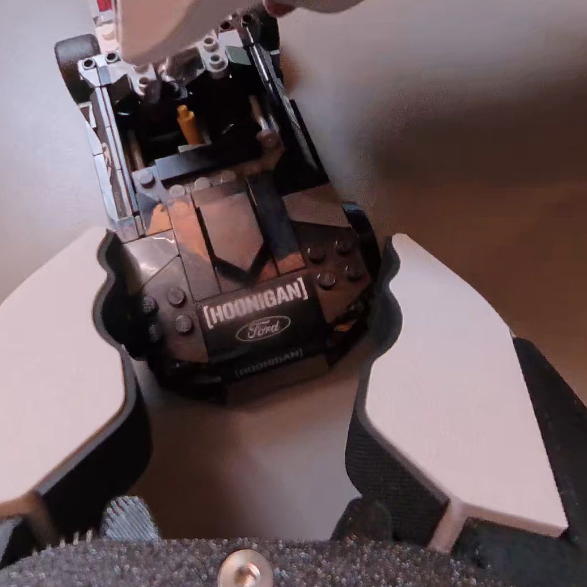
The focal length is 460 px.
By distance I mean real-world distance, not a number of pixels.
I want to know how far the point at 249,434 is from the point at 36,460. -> approximately 8.4 centimeters
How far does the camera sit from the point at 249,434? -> approximately 14.2 centimeters
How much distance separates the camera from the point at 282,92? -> approximately 14.8 centimeters
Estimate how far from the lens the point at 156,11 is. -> approximately 9.7 centimeters
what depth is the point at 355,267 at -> approximately 12.7 centimeters
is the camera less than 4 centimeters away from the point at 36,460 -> no
